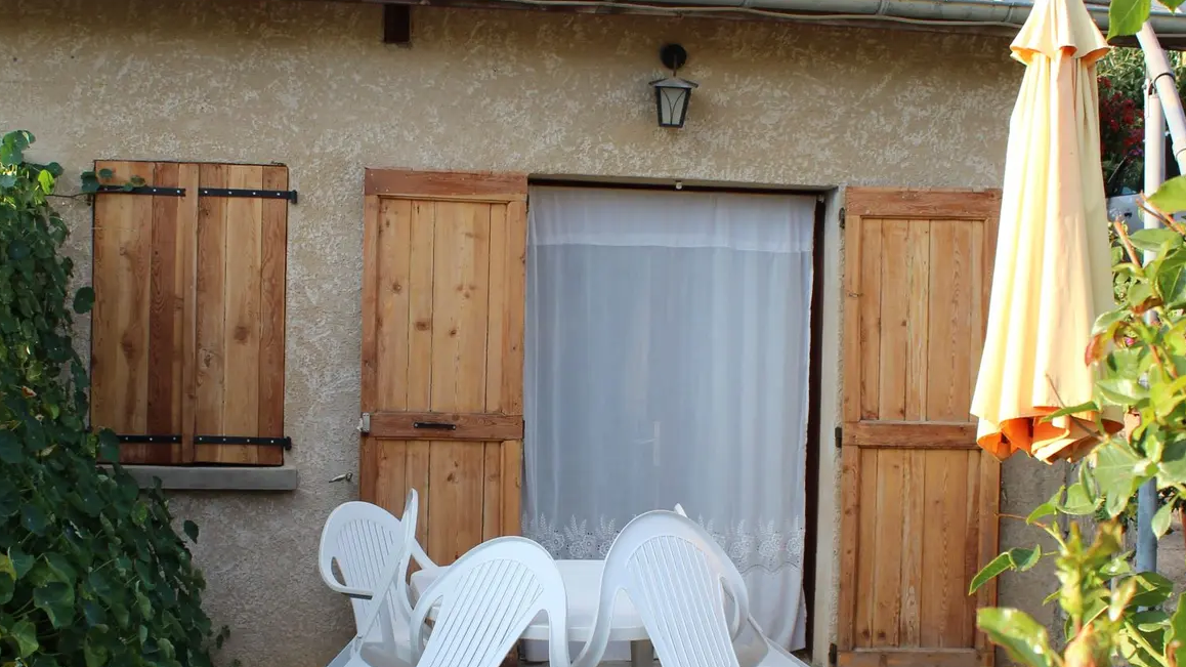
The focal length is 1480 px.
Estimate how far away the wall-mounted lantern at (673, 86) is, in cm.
585.5
